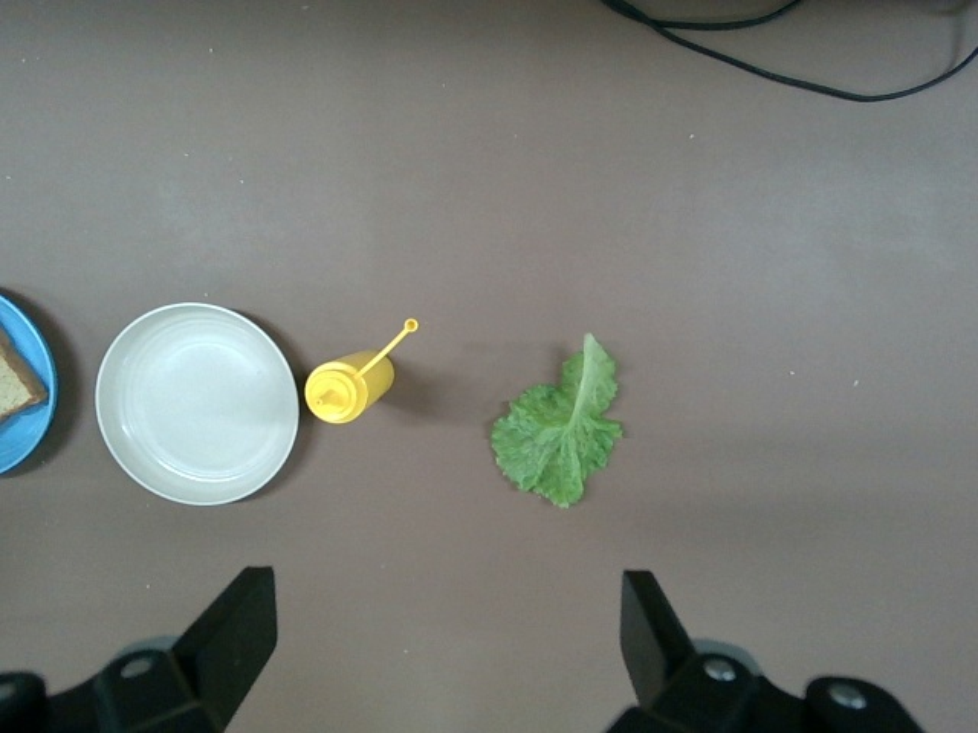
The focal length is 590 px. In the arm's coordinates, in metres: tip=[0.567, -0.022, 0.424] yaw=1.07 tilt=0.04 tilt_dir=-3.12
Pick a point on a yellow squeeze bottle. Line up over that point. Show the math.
Yellow squeeze bottle: at (344, 385)
Where the gripper would land: (486, 393)
Error right in the image ≈ -0.100 m
Error up in the image ≈ 0.026 m
Image right, in the arm's axes = (cos(yaw), sin(yaw)) = (cos(1.07), sin(1.07)) = (0.480, 0.877)
Image up, in the arm's axes = (-sin(yaw), cos(yaw)) = (-0.877, 0.480)
Move = error right × image right + error up × image up = -0.100 × (0.480, 0.877) + 0.026 × (-0.877, 0.480) = (-0.071, -0.075) m
Goal = tip + move = (0.567, -0.022) + (-0.071, -0.075) = (0.496, -0.097) m
Length of the move = √((-0.071)² + (-0.075)²) = 0.103 m
Lined up to begin with (within 0.02 m)? 0.103 ≥ 0.02, so no
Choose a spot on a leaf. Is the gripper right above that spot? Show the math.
Leaf: at (555, 439)
Where the gripper would land: (486, 393)
Error right in the image ≈ 0.066 m
Error up in the image ≈ -0.042 m
Image right, in the arm's axes = (cos(yaw), sin(yaw)) = (cos(1.07), sin(1.07)) = (0.480, 0.877)
Image up, in the arm's axes = (-sin(yaw), cos(yaw)) = (-0.877, 0.480)
Move = error right × image right + error up × image up = 0.066 × (0.480, 0.877) + (-0.042) × (-0.877, 0.480) = (0.069, 0.038) m
Goal = tip + move = (0.567, -0.022) + (0.069, 0.038) = (0.636, 0.016) m
Length of the move = √(0.069² + 0.038²) = 0.079 m
Lined up (within 0.02 m)? 0.079 ≥ 0.02, so no
